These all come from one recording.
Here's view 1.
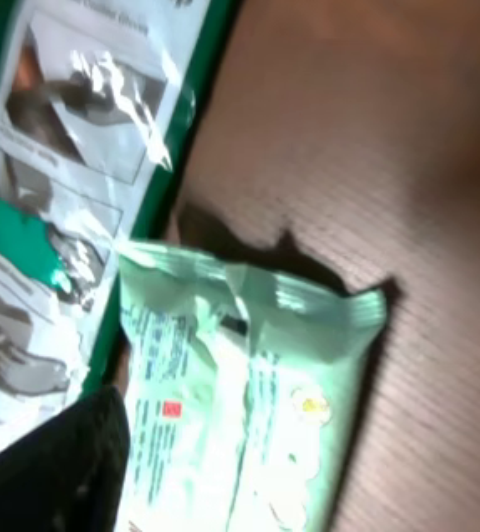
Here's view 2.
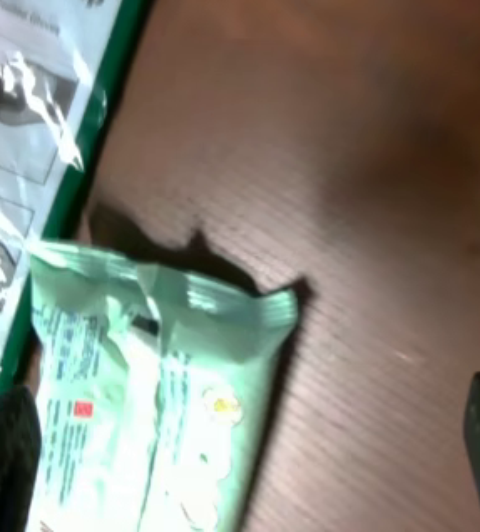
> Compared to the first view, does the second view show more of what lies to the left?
No
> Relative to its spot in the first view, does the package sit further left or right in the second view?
Left
